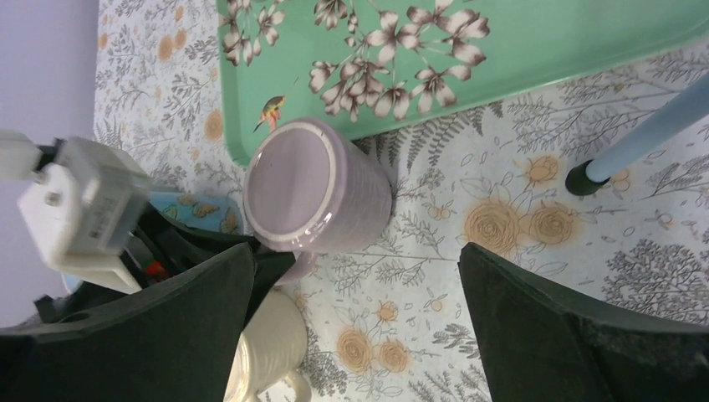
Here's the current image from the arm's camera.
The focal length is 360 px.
Prompt: On screen, relative to the handle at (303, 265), is the mug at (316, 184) up or down?
Response: Up.

Prompt: To put the mug at the green flowered tray at (370, 64), which way in the frame must it move? Answer with up or down.
Response: Up.

Prompt: Which side should the mug be moved toward, right or left in this photo, to come in line with the gripper?
Response: Right.

Prompt: Does a move to the right take the gripper toward the handle? Reply YES or NO.
Response: NO.

Prompt: Should the robot move its gripper left or right to get away from the green flowered tray at (370, 64)?
Response: Left.

